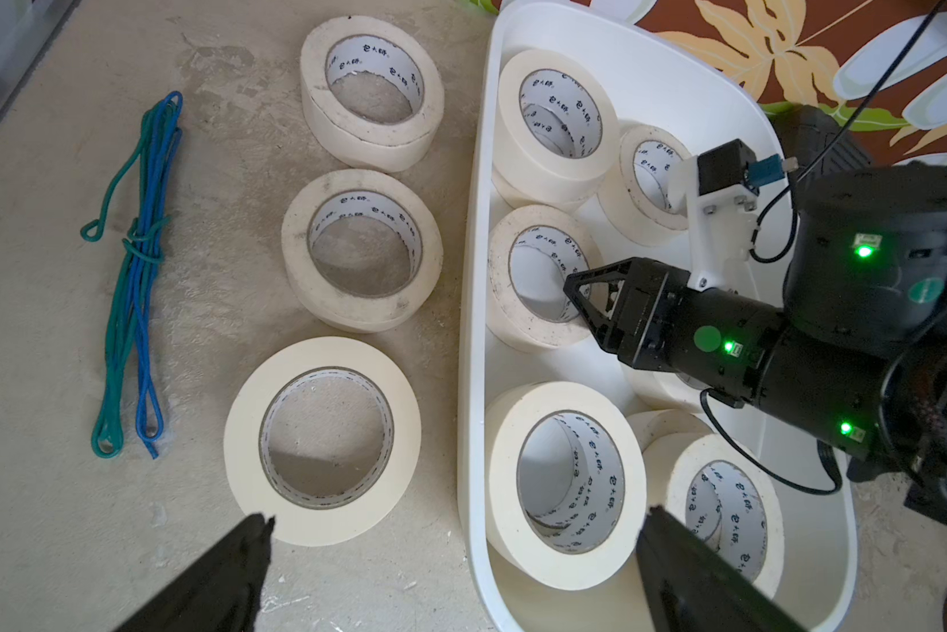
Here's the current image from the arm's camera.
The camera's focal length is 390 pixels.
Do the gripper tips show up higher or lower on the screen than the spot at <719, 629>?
higher
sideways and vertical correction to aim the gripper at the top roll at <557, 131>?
93 mm to the right, 70 mm up
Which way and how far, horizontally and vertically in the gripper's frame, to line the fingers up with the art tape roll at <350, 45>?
94 mm to the left, 133 mm up
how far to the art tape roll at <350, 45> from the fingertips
roughly 361 mm
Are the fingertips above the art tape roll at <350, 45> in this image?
no
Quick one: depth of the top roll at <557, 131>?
roughly 381 mm
